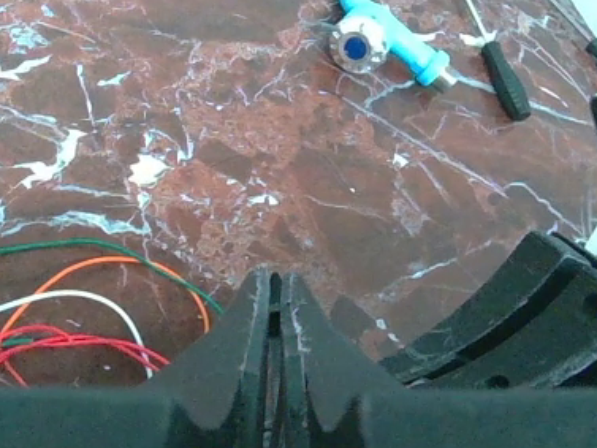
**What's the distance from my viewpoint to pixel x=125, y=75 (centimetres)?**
32.9cm

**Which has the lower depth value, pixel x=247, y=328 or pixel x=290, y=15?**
pixel x=247, y=328

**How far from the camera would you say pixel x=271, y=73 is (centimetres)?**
38.4cm

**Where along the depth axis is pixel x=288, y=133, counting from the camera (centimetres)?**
36.7cm

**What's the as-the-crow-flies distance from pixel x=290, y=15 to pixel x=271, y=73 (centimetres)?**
6.2cm

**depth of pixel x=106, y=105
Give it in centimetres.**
31.5cm

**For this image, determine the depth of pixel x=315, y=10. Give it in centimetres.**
43.6cm

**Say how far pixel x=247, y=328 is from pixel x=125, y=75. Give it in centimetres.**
25.8cm

